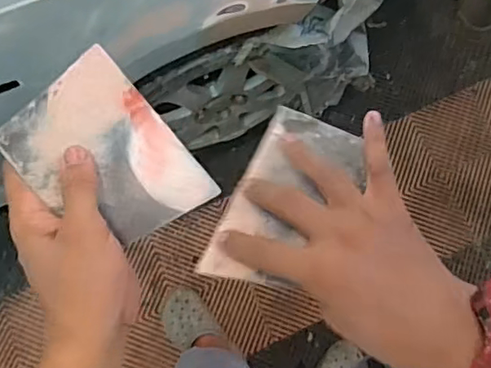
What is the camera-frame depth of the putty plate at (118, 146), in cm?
39.9
